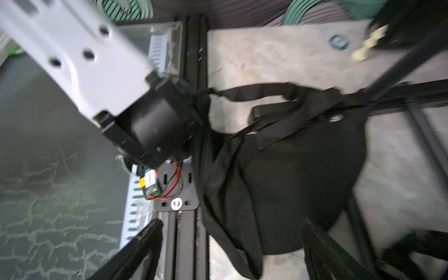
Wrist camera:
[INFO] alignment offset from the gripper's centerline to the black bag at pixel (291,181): 3.7 in to the right, then 2.9 in down
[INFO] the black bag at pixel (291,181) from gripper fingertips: 6.9 in
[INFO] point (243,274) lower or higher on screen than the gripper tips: lower
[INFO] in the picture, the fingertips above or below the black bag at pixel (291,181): below
